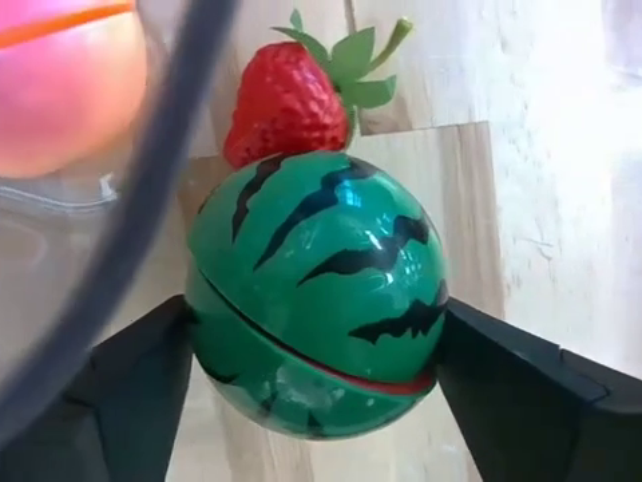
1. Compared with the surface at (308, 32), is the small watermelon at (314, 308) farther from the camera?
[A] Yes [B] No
[B]
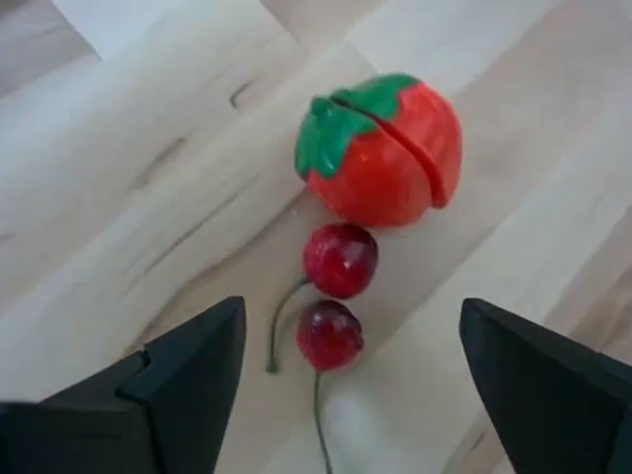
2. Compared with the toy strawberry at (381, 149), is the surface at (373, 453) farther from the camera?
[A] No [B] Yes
[B]
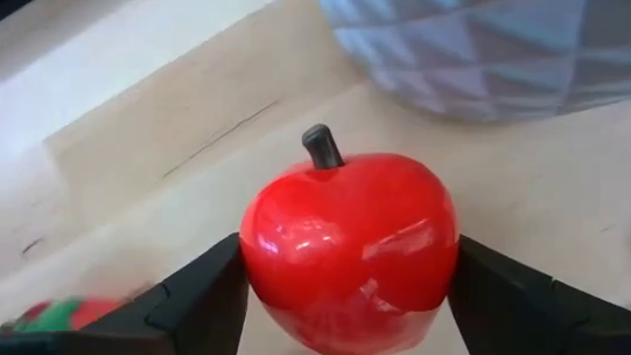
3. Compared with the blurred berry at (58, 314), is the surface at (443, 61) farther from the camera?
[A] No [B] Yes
[A]
